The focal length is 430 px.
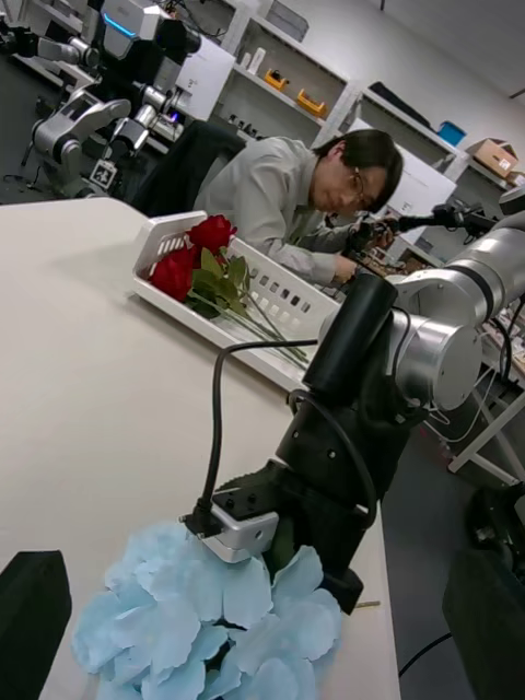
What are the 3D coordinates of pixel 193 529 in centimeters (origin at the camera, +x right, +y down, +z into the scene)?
(-3.8, 10.3, 24.5)

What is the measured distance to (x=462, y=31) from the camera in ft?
14.765

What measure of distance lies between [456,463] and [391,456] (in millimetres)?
2570

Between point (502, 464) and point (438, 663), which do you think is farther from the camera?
point (502, 464)

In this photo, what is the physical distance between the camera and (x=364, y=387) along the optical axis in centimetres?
30.5

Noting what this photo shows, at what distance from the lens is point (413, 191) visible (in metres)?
2.563

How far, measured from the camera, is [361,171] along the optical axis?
1.146 m

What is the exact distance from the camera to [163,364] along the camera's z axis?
1.900 ft

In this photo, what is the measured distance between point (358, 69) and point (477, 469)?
14.879 ft

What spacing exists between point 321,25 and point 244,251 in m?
5.297

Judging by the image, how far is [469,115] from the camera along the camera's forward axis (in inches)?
189.12

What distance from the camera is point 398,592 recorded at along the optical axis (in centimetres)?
158.1

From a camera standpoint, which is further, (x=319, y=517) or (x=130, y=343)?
(x=130, y=343)

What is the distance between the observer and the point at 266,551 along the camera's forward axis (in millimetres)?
294

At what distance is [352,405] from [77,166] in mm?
2136

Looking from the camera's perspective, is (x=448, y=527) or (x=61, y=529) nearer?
(x=61, y=529)

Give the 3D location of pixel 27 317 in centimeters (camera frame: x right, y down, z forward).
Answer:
(-27.7, -3.9, 51.0)
